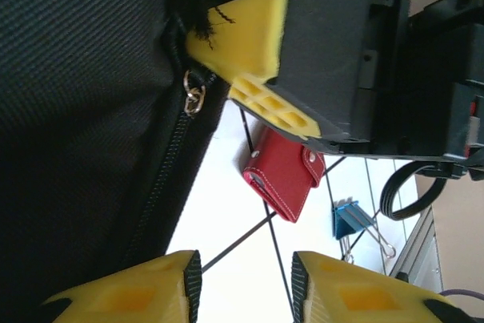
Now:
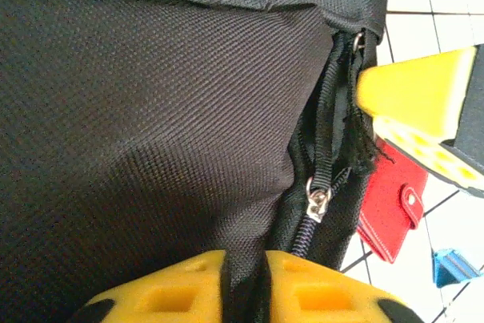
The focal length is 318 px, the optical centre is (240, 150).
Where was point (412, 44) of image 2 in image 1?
hidden
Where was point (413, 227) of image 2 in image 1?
[314, 185]
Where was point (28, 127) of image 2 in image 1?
out of view
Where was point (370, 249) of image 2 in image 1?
[274, 210]
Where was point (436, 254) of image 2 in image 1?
[336, 208]
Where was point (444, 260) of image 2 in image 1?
[343, 212]
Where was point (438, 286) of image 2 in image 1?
[338, 238]
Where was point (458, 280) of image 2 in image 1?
[354, 230]
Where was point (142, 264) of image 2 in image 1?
moved
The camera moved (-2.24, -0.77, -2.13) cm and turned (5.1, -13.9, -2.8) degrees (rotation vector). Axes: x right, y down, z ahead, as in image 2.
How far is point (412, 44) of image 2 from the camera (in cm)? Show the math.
Match in image 1: hidden, so can't triangulate
Depth by eye ≈ 32.4 cm
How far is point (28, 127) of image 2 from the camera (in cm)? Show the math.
Match in image 1: out of view, so can't triangulate
Depth by eye ≈ 6.1 cm
